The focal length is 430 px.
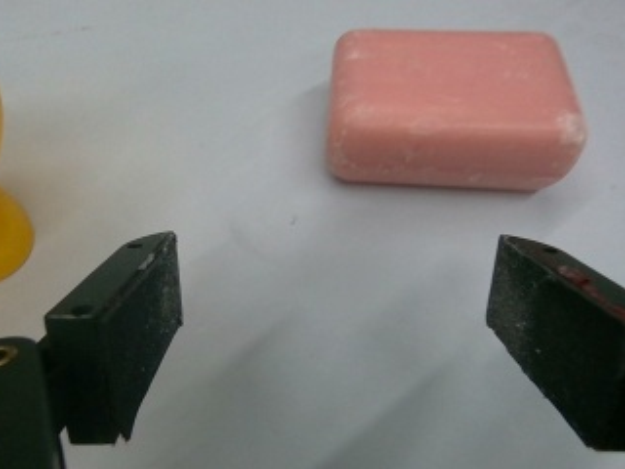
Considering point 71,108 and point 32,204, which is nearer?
point 32,204

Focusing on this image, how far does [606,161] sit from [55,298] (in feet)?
0.63

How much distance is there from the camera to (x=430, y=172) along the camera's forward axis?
136mm

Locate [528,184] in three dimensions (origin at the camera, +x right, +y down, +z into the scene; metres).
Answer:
(0.069, -0.016, 0.138)

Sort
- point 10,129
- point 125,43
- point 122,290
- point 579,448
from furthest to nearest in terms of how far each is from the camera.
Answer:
point 125,43, point 10,129, point 579,448, point 122,290

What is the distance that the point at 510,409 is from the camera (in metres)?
0.11

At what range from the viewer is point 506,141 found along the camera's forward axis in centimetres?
12.5

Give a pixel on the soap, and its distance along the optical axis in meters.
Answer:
(454, 108), 0.127 meters

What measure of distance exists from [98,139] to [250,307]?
0.314 feet

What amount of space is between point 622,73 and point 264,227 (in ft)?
0.53

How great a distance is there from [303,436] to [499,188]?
99mm

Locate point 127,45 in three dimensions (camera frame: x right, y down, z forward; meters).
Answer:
(-0.086, -0.088, 0.193)

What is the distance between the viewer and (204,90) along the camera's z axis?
17.7cm

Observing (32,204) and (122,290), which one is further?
(32,204)

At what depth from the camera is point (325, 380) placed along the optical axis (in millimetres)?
115

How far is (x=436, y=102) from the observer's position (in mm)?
129

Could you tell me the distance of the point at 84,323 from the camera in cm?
5.9

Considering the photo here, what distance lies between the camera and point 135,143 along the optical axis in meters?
0.16
